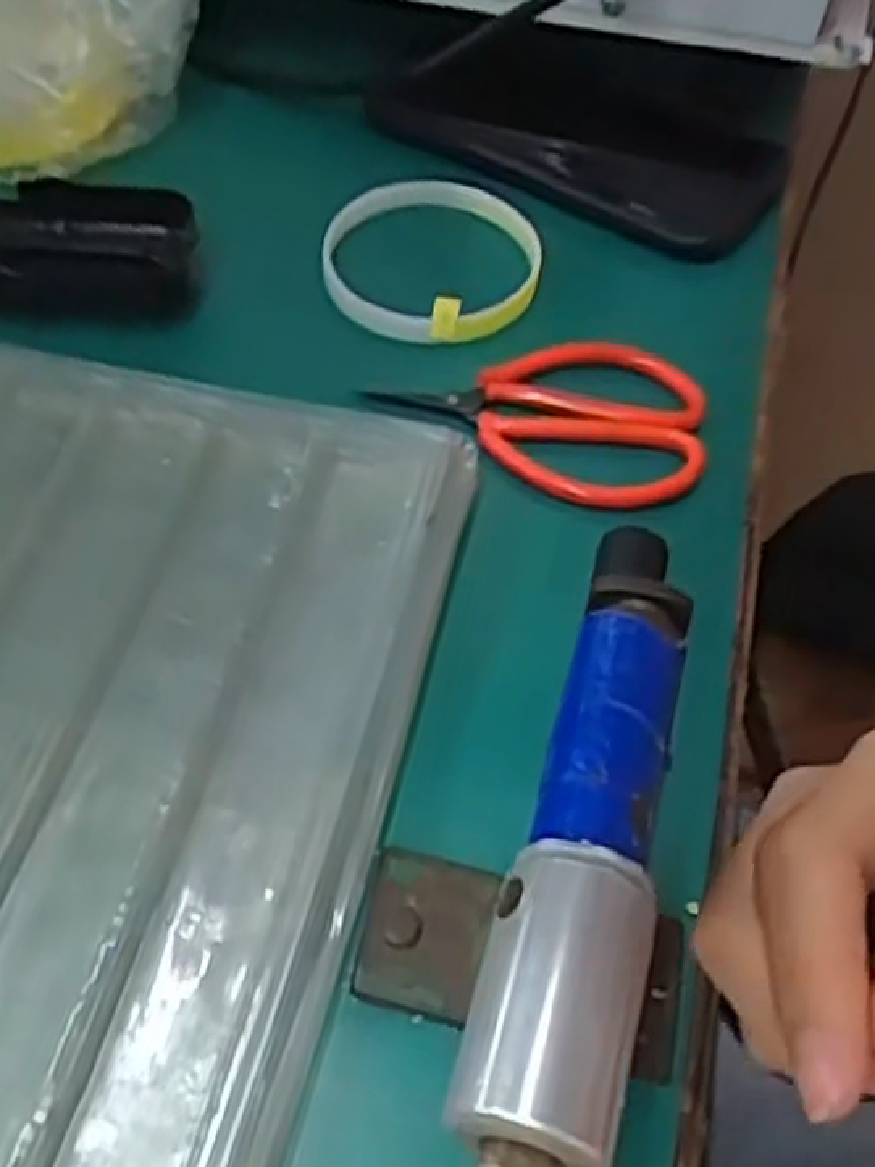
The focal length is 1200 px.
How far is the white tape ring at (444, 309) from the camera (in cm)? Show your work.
Edge pixels: (320, 262), (542, 262)
True size ~ 8.5 cm
Size in pixels = 542 - 320 = 222 px
Distance from the camera = focal length * true size / size in pixels = 1200 * 8.5 / 222 = 45.9 cm
